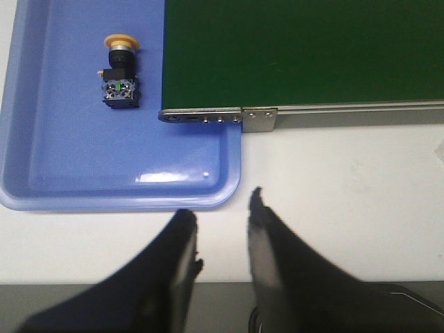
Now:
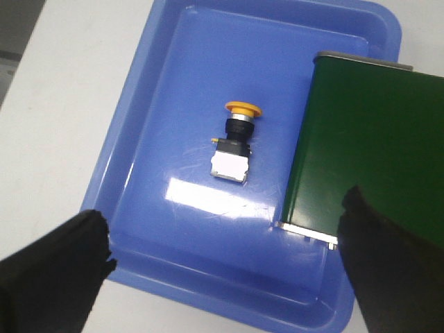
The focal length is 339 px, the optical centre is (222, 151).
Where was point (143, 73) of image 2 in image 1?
[26, 37]
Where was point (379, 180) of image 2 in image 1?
[228, 57]
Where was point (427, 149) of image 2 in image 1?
[258, 24]
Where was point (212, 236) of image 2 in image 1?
[122, 156]
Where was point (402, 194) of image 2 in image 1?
[246, 62]
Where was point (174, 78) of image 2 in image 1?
[59, 38]
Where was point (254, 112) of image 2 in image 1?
[130, 42]
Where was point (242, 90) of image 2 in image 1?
[120, 33]
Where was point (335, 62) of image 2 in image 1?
out of view
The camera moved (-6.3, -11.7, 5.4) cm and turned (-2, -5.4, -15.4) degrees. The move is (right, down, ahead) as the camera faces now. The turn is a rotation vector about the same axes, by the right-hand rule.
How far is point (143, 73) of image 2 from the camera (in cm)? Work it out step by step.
Match in image 1: (26, 37)
Lens distortion: small
Corrected for the turn = (26, 37) rotated by (2, 5.4, 15.4) degrees = (101, -14)
Shift in y = -14 - 73 = -87 px
Pixels from centre = -14 - 151 = -165 px
Depth = (focal length * move down - pixels from centre * move ahead) / shift = (339 * (-11.7) - (-165) * 5.4) / (-87) = (-3966.3 - (-891)) / (-87) = -3075.3 / (-87) = 35.3 cm
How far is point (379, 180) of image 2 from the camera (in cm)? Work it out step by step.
Match in image 1: (228, 57)
Lens distortion: small
Corrected for the turn = (228, 57) rotated by (2, 5.4, 15.4) degrees = (287, 53)
Shift in y = 53 - 180 = -127 px
Pixels from centre = 53 - 151 = -98 px
Depth = (focal length * move down - pixels from centre * move ahead) / shift = (339 * (-11.7) - (-98) * 5.4) / (-127) = (-3966.3 - (-529.2)) / (-127) = -3437.1 / (-127) = 27.1 cm
